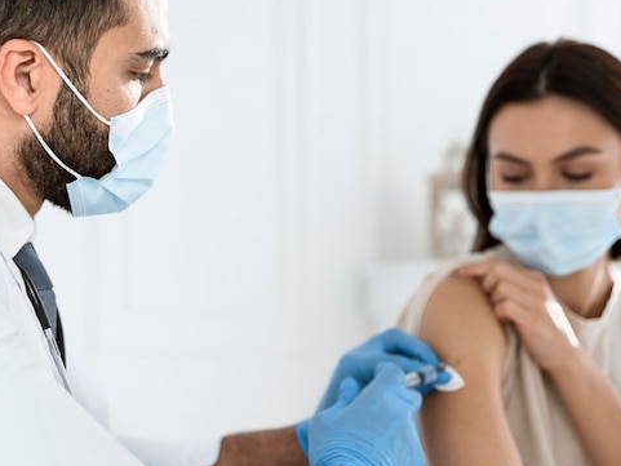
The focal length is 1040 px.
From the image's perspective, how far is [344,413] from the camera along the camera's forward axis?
134cm

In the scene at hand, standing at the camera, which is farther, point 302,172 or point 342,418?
point 302,172

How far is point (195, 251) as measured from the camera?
2613 mm

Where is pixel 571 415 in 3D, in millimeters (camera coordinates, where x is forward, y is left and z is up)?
(1598, -399, -278)

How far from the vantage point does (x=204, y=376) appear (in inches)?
103

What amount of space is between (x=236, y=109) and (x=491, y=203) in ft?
3.43

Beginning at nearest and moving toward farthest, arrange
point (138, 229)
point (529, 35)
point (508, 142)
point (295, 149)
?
1. point (508, 142)
2. point (138, 229)
3. point (295, 149)
4. point (529, 35)

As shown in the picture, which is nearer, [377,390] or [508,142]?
[377,390]

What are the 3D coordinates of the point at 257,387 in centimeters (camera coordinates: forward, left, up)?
(274, 14, -41)

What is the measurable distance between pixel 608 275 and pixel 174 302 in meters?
1.09

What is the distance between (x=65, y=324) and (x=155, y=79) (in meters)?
1.05

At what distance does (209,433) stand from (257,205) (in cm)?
62

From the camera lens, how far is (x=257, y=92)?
111 inches

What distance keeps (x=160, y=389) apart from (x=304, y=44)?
1075 mm

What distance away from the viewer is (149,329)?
8.11ft

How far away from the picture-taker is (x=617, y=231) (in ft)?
5.96

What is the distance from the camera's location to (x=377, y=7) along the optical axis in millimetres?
3192

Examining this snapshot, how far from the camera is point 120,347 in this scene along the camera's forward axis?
2.41 m

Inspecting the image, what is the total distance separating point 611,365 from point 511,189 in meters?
0.34

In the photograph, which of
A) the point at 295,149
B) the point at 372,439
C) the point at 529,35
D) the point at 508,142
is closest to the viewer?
the point at 372,439

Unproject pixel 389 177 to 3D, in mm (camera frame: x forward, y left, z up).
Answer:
(3191, -241, 170)

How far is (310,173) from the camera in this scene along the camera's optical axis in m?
2.96

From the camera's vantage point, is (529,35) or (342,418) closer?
(342,418)
